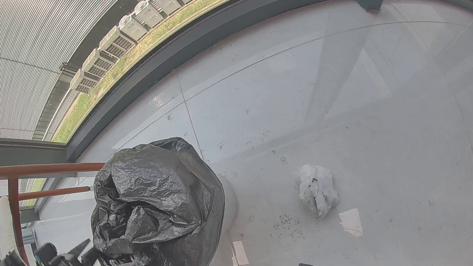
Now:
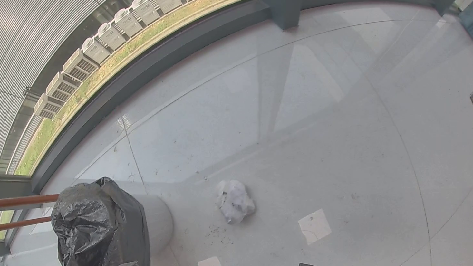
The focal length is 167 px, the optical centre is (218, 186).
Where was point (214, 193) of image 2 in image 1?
[294, 178]
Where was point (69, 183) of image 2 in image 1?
[110, 152]
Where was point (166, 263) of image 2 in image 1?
[219, 251]
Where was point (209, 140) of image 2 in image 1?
[290, 115]
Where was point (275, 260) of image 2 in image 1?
[345, 261]
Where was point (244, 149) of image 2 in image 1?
[330, 131]
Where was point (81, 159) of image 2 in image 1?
[126, 127]
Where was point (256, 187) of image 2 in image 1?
[340, 177]
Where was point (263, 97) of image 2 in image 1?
[352, 77]
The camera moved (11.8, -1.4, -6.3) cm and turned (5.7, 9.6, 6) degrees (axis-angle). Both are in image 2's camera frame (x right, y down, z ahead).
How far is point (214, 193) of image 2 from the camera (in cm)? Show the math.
In image 1: (294, 178)
Lens distortion: small
Without the rotation = (294, 178) rotated by (-5.7, -9.6, -6) degrees = (262, 189)
Parallax in x = 262 - 214 = 48 px
Pixels from centre = 262 - 218 = 44 px
Depth = (focal length · move right - pixels from centre · move ahead) / parallax = (167 · 11.8 - 44 · (-6.3)) / 48 = (1970.6 - (-277.2)) / 48 = 2247.8 / 48 = 46.8 cm
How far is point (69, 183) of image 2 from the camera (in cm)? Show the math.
In image 1: (110, 152)
Lens distortion: too large to triangulate
Depth by eye ≈ 61.9 cm
